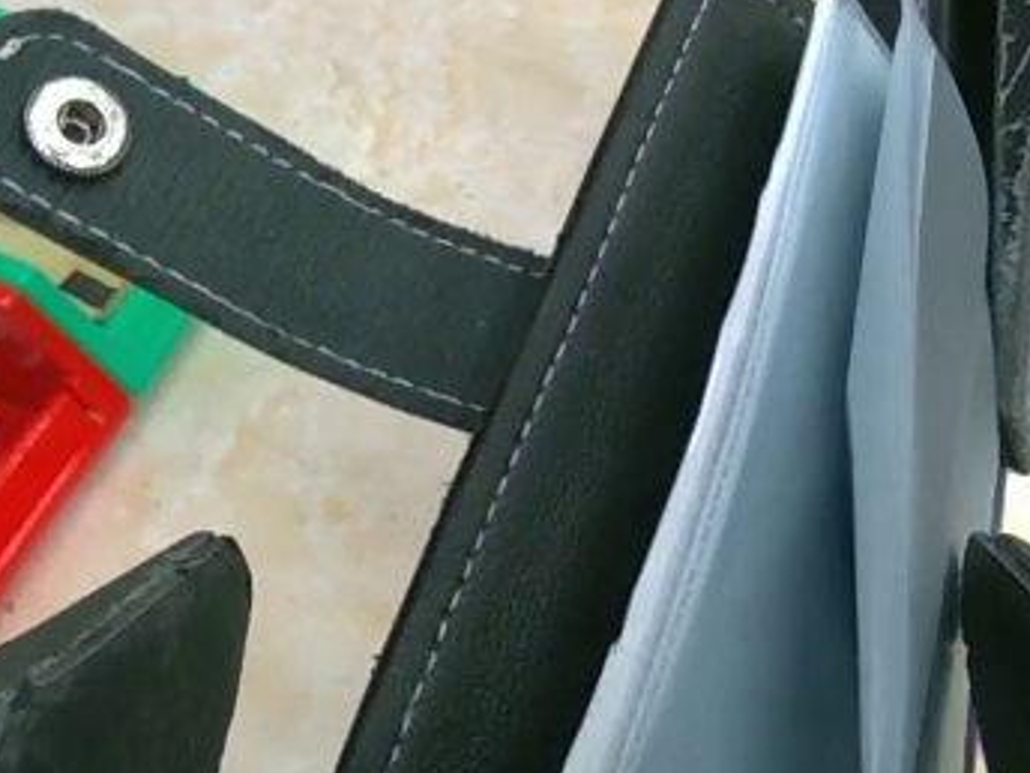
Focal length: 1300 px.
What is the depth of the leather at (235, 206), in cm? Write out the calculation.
Actual size ~ 1.8 cm
Opposite edges: (183, 307), (272, 137)
Apparent size = sqrt((272 - 183)**2 + (307 - 137)**2) = 192 px
Distance = focal length * actual size / apparent size = 1300 * 1.8 / 192 = 12.2 cm
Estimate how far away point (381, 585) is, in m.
0.517
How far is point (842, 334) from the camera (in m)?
0.132
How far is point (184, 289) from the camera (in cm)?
12.0
